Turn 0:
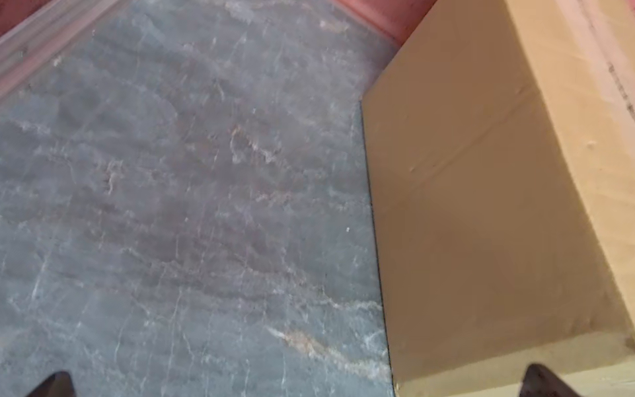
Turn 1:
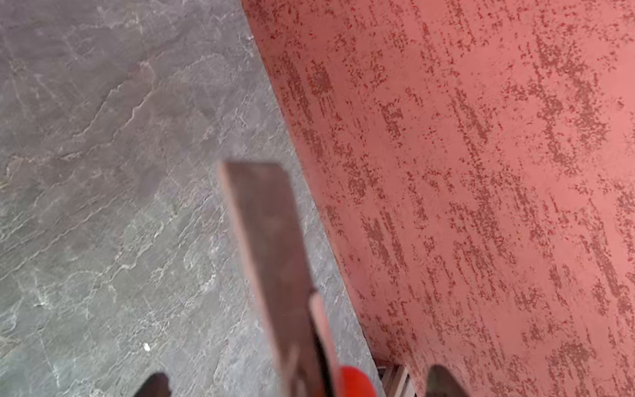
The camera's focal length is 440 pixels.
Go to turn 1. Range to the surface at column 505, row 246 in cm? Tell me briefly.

I'd say 53.9 cm.

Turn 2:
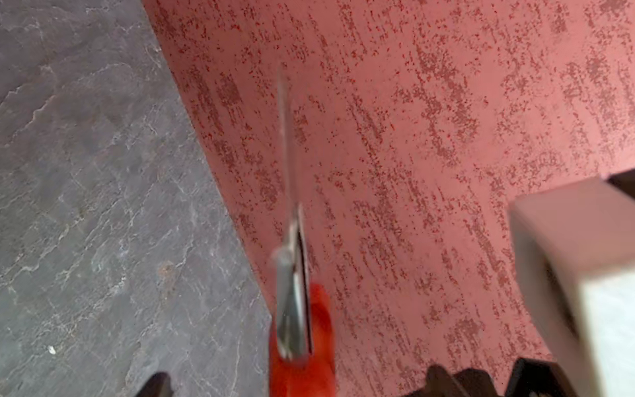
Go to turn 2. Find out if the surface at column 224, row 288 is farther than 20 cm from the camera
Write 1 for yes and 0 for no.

1

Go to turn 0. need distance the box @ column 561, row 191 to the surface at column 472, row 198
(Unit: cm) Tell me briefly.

I'd say 5.6 cm.

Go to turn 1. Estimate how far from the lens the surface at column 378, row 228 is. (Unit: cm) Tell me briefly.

Roughly 60.3 cm from the viewpoint.

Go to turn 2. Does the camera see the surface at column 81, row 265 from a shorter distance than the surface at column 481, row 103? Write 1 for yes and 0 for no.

1

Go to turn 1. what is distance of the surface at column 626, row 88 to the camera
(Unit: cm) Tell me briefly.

Roughly 43.1 cm.

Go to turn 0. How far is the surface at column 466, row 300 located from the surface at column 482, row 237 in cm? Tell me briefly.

Somewhere around 3.3 cm.

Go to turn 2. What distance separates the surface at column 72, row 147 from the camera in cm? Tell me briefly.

I'd estimate 36.6 cm.

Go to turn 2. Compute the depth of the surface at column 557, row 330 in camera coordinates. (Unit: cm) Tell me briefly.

Approximately 9.3 cm.

